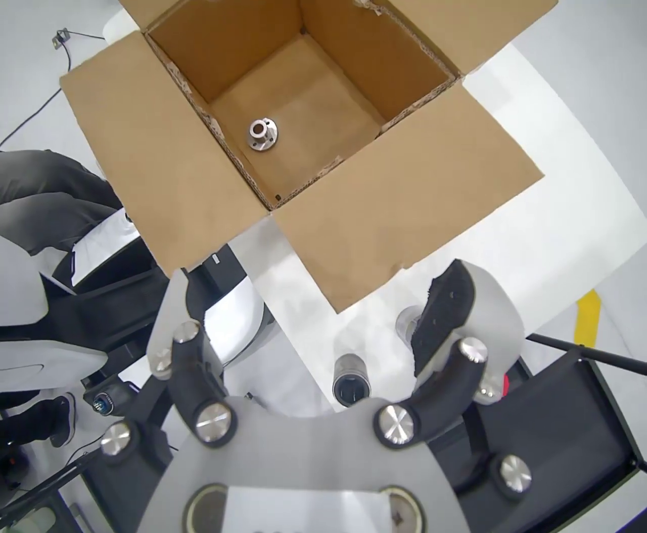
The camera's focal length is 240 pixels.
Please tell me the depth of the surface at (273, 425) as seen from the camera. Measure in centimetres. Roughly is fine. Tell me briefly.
Depth: 6 cm.
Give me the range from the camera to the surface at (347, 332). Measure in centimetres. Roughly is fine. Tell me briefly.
39 cm, roughly.
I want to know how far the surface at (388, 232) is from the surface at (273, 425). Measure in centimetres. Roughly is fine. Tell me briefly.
About 20 cm.
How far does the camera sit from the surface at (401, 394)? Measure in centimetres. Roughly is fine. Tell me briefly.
Around 38 cm.
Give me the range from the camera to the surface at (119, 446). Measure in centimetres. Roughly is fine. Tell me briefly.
6 cm.
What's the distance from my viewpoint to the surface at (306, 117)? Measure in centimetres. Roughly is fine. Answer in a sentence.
The surface at (306, 117) sits about 40 cm away.
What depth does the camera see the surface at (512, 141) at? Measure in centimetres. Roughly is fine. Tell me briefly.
Maybe 21 cm.
